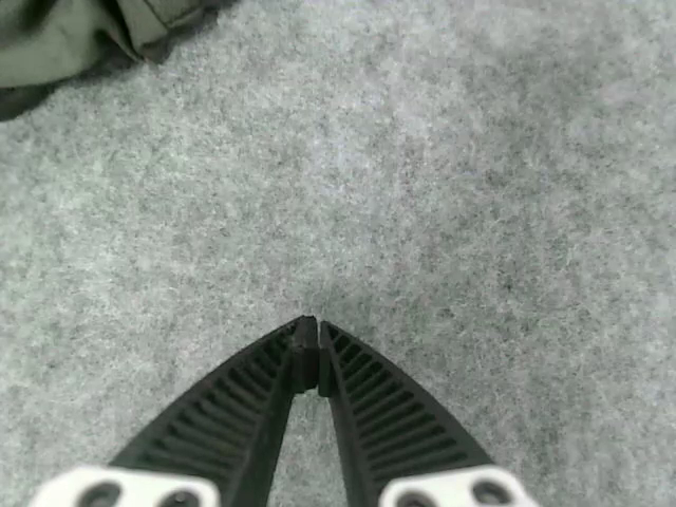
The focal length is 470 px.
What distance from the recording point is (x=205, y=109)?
14.3cm

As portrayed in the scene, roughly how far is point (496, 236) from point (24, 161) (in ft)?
0.461

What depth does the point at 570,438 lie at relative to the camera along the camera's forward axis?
0.139 metres

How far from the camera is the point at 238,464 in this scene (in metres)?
0.081

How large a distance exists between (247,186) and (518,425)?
10.5 centimetres

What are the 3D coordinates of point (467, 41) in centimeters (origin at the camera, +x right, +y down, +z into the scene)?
(3.7, -6.6, 14.8)

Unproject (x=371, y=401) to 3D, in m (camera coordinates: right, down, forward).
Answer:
(0.005, 0.031, 0.100)

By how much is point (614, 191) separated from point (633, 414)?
0.218 ft

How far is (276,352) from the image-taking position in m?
0.117

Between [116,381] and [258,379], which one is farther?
[116,381]

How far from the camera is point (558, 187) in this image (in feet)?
0.477

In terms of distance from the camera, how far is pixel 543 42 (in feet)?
0.489

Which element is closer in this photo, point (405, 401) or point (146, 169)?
point (405, 401)

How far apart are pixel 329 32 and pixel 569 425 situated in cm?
13.7

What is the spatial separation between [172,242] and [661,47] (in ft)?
0.537

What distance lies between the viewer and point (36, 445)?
132 mm

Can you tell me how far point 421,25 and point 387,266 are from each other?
0.076m

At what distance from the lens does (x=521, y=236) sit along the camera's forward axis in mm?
143

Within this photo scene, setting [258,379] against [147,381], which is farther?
[147,381]

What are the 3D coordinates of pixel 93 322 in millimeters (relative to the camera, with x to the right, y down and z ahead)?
(-72, 19, 136)

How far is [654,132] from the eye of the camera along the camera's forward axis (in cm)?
14.8
